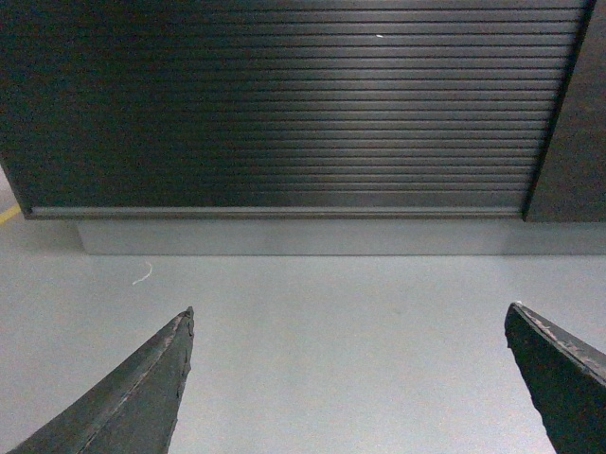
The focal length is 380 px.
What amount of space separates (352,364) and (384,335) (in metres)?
0.122

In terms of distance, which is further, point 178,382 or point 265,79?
point 265,79

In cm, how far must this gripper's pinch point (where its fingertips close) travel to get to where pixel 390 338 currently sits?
83.3

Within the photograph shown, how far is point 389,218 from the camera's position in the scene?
1031 millimetres

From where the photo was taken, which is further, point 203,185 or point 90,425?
point 203,185

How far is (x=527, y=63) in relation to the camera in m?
0.816

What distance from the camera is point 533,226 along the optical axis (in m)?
1.065

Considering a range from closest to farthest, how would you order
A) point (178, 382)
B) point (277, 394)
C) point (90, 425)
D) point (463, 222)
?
point (90, 425)
point (178, 382)
point (277, 394)
point (463, 222)

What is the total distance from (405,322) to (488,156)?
1.482ft

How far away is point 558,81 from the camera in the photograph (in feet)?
2.724

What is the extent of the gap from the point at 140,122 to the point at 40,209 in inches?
16.77

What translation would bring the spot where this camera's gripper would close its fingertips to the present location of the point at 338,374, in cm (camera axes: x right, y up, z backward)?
(4.7, -27.0, -69.1)

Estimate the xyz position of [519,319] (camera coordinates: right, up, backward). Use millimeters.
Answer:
(50, -21, -92)

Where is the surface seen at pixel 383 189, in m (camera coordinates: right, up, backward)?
(0.187, 0.116, -0.985)

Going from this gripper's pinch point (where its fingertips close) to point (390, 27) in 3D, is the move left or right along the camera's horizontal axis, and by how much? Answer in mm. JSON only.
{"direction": "right", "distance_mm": 155}

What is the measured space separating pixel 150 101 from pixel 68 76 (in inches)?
7.02

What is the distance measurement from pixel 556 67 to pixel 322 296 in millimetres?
759

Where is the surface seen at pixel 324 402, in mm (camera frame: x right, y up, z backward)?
(24, -326, -733)

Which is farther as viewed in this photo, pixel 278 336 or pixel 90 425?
pixel 278 336

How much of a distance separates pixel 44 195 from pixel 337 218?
789 millimetres

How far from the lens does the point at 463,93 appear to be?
854mm

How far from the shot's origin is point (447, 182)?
3.173 ft

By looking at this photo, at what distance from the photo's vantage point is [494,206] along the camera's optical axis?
0.986 metres

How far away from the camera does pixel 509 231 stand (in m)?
1.079

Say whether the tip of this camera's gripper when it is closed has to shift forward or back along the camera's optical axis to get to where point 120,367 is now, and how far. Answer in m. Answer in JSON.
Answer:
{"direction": "back", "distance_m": 0.024}

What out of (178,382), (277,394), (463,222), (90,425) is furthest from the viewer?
(463,222)

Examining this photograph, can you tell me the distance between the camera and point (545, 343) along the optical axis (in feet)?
0.274
